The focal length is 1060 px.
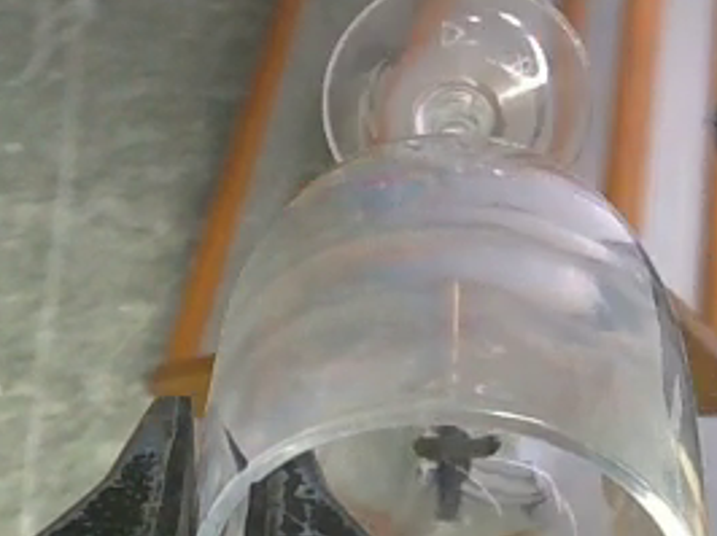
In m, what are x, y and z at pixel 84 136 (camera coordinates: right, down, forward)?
(-0.156, -0.075, 0.593)

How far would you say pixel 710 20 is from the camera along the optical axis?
1.788 feet

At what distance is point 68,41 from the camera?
597 mm

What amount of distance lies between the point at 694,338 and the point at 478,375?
12.30 inches

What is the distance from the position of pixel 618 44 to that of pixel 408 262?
360mm

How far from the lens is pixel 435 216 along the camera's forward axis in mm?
148

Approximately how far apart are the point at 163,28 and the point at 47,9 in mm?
83

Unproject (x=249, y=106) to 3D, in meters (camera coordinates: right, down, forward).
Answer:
(-0.070, -0.103, 0.674)

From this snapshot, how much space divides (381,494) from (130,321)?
469mm

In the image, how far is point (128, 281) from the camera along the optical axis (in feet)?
1.959

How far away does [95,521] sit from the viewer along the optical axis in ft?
0.313

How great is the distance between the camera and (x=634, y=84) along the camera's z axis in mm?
454

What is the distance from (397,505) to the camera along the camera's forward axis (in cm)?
14.3

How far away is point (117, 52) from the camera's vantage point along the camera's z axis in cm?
62.1

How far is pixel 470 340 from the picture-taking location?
0.417 ft

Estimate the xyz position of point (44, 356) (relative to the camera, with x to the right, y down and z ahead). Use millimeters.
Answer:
(-166, 47, 547)
